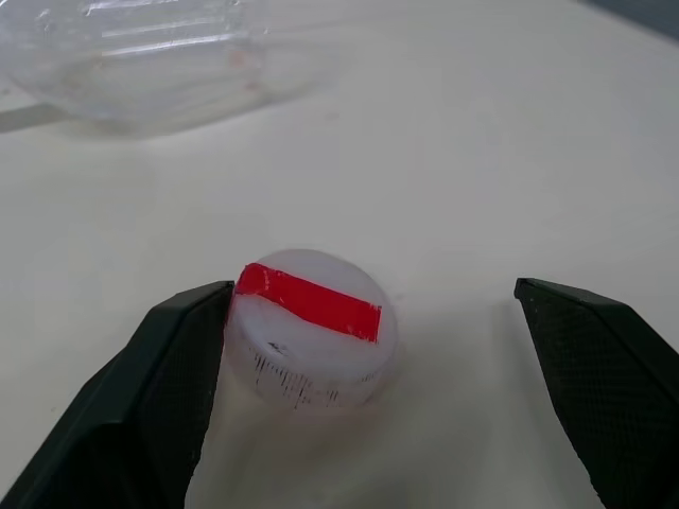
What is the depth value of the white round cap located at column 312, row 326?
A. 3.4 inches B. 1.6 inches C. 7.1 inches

A

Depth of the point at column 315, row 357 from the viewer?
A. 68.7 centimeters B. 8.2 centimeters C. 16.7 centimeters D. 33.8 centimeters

B

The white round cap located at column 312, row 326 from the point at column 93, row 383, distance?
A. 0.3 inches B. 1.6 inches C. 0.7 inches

B

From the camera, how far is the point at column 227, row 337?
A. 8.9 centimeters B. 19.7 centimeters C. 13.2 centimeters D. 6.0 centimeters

A

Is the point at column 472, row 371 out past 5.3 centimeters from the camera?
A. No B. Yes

B

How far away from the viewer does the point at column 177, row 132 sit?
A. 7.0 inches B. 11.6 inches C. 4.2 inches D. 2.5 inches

A

